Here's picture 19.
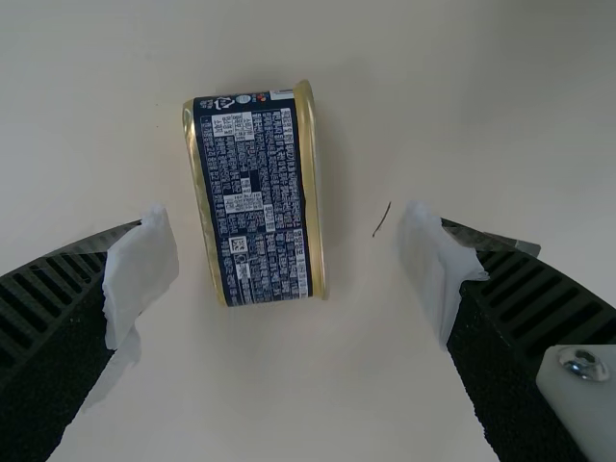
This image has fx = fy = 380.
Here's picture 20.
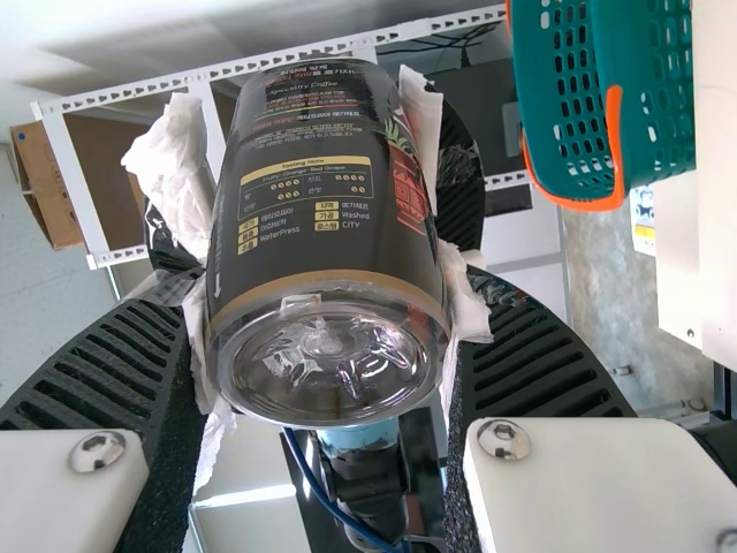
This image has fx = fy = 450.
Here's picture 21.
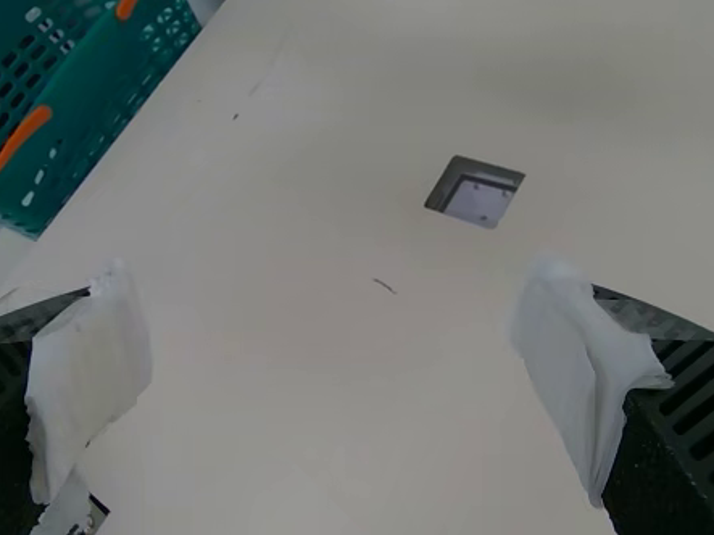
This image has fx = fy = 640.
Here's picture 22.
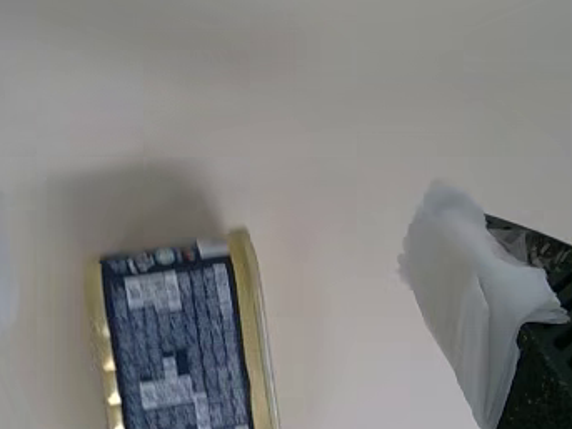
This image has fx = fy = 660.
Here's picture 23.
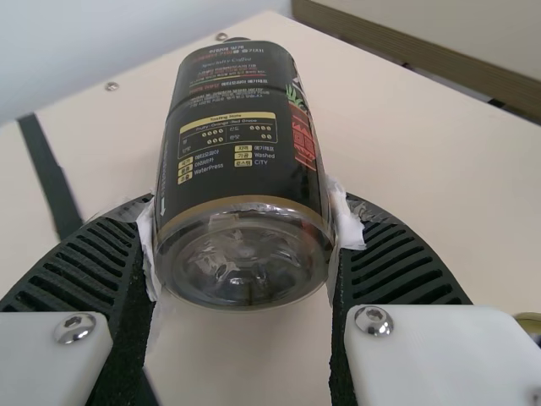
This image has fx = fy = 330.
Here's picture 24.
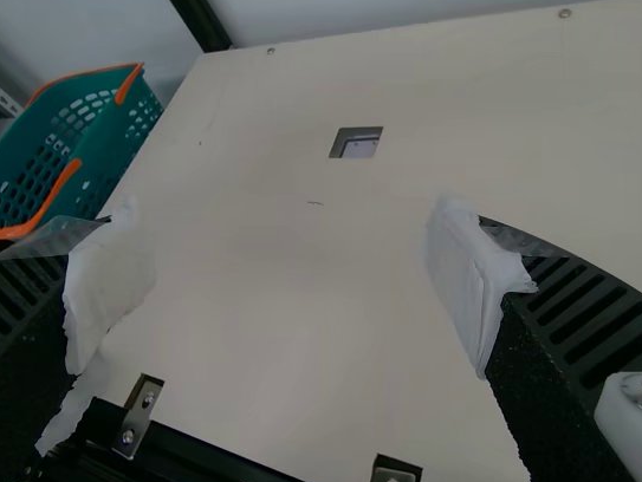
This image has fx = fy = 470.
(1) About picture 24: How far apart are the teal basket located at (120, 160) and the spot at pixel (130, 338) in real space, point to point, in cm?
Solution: 35.8 cm
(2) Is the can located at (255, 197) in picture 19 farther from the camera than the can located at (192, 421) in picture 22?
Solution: No
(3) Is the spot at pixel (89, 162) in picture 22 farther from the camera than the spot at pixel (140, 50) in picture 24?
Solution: No
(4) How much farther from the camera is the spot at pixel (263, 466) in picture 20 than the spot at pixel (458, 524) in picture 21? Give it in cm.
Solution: 228.5 cm
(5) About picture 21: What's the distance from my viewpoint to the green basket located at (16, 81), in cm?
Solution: 81.8 cm
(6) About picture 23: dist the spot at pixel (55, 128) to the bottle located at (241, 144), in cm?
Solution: 28.3 cm
